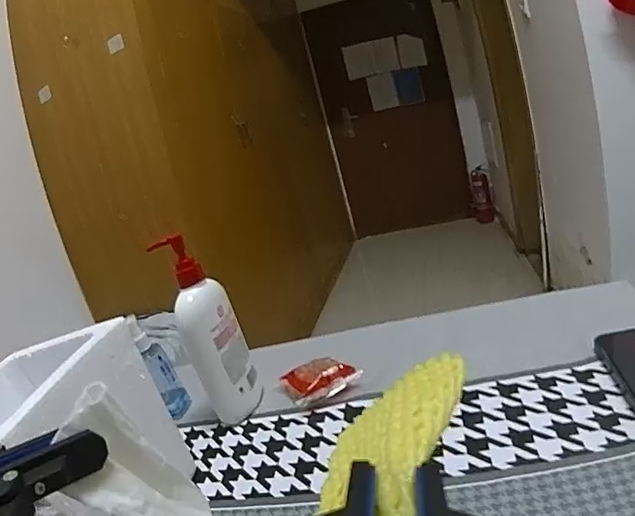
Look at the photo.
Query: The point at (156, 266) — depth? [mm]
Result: The point at (156, 266) sits about 1612 mm away.
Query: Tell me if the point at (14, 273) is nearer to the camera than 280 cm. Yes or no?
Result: Yes.
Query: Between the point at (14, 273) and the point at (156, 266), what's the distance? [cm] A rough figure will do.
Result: approx 53 cm
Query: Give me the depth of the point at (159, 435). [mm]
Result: Estimated at 367 mm.
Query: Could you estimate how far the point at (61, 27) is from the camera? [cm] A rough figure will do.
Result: Approximately 139 cm.
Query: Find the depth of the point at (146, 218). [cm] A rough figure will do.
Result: It's 156 cm away.
